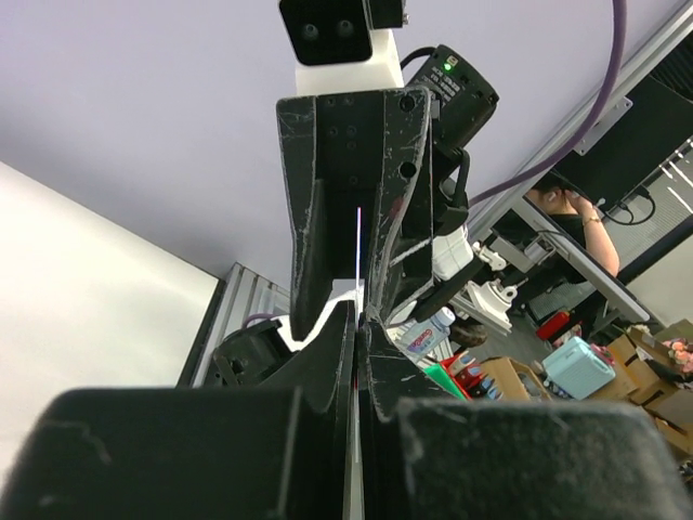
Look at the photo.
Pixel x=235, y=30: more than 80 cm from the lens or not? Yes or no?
no
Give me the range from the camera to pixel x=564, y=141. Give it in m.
approximately 0.671 m
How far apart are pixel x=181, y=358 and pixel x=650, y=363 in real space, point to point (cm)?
approximately 403.5 cm
